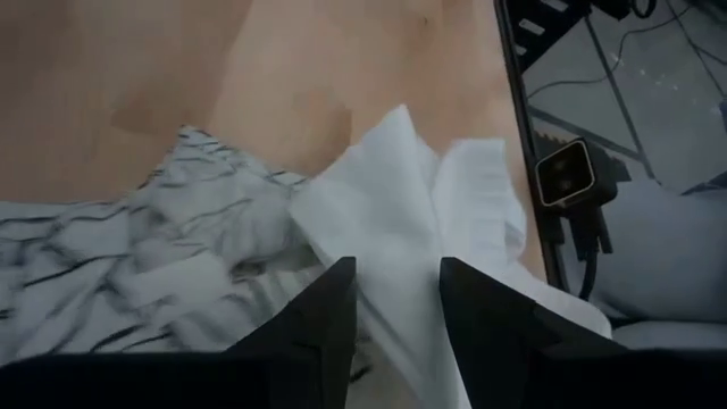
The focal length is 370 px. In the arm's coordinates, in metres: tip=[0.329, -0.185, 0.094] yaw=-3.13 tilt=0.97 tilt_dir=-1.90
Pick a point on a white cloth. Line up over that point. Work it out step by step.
White cloth: pixel (400, 209)
Spot straight below the gripper: (391, 278)
Error right in the image ~ 0.002 m
Error up in the image ~ 0.023 m
Image right, in the arm's axes = (cos(yaw), sin(yaw)) = (cos(-3.13), sin(-3.13)) = (-1.000, -0.012)
Image up, in the arm's axes = (-sin(yaw), cos(yaw)) = (0.012, -1.000)
Move = error right * image right + error up * image up = 0.002 * (-1.000, -0.012) + 0.023 * (0.012, -1.000) = (-0.002, -0.023) m
Target = tip + move = (0.329, -0.185) + (-0.002, -0.023) = (0.327, -0.208) m
Length of the move = sqrt((-0.002)**2 + (-0.023)**2) = 0.023 m
Lined up to begin with (within 0.02 m)? 0.023 >= 0.02, so no
